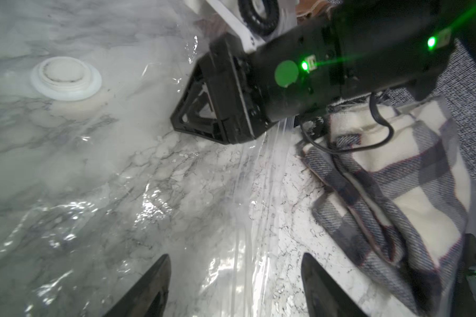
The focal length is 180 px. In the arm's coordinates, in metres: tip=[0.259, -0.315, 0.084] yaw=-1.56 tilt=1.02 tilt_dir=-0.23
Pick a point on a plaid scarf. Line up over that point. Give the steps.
Plaid scarf: at (401, 192)
Spot straight below the gripper: (201, 263)
Offset right in the picture ≈ 0.238 m
Offset up in the picture ≈ 0.073 m
Picture right, in the arm's axes = (cos(yaw), sin(yaw)) = (cos(-1.56), sin(-1.56)) = (0.011, -1.000)
Picture up, in the arm's axes = (-sin(yaw), cos(yaw)) = (1.000, 0.011)
Move = offset right × picture right + offset up × picture up = 0.238 × (0.011, -1.000) + 0.073 × (1.000, 0.011) = (0.076, -0.237) m
New position = tip + move = (0.259, -0.315) + (0.076, -0.237) = (0.335, -0.552) m
Length of the move = √(0.076² + (-0.237)²) = 0.249 m
Lined up already (within 0.02 m)? 0.249 ≥ 0.02, so no
